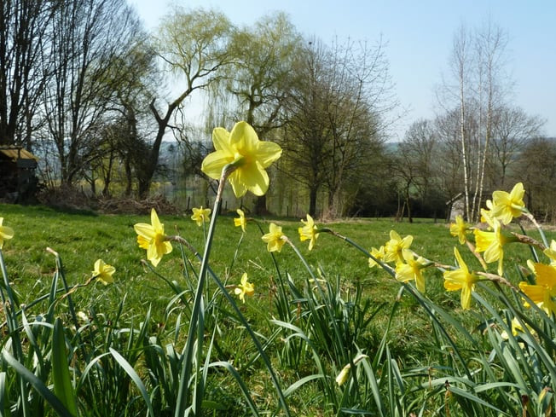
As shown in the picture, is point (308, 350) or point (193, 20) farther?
point (193, 20)

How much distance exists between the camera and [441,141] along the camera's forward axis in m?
23.4

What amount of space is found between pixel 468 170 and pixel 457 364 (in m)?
19.7

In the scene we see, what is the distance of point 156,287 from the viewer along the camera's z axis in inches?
120

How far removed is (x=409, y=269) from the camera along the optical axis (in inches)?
39.0

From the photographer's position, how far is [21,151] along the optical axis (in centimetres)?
1208

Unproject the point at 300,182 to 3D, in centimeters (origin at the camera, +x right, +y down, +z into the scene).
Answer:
(113, -130, 2068)

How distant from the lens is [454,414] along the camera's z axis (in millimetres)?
1143

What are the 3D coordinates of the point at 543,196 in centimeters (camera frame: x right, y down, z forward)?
(1485, -67, 2338)

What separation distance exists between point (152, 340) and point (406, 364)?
1.21m

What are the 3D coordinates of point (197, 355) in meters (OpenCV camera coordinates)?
(-0.16, 0.29, 0.81)

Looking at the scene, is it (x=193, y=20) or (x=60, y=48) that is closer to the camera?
(x=60, y=48)

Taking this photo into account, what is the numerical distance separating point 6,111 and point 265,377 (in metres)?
15.0

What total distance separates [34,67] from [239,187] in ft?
52.7

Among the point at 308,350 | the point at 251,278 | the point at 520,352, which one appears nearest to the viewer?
the point at 520,352

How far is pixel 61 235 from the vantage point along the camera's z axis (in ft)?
17.4

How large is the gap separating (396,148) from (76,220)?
18.8 m

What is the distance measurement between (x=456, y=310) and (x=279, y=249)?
1.80 meters

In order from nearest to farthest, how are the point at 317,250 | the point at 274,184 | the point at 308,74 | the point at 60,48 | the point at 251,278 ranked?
1. the point at 251,278
2. the point at 317,250
3. the point at 60,48
4. the point at 308,74
5. the point at 274,184

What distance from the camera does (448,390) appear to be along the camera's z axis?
0.95 metres

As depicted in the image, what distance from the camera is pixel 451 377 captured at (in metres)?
1.05

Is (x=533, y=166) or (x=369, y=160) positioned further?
(x=533, y=166)

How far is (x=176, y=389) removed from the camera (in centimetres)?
111
